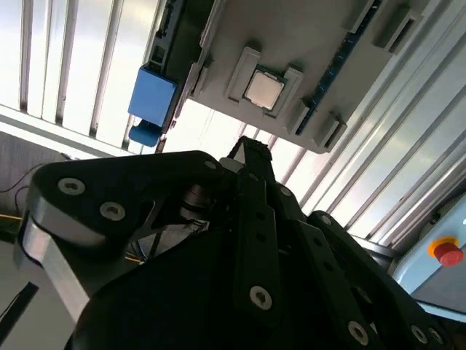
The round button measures 2.8 cm across.
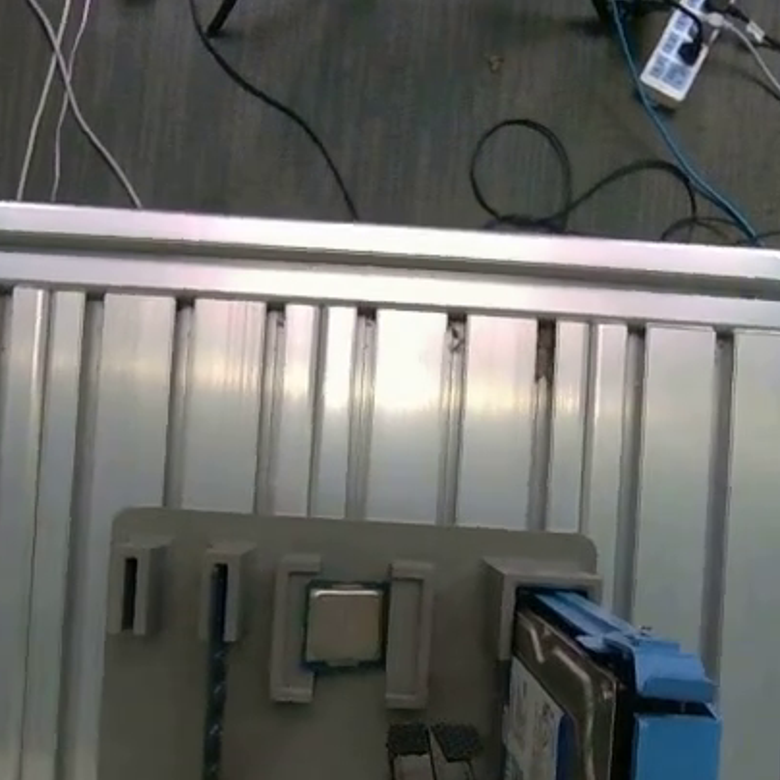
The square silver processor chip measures 3.1 cm across.
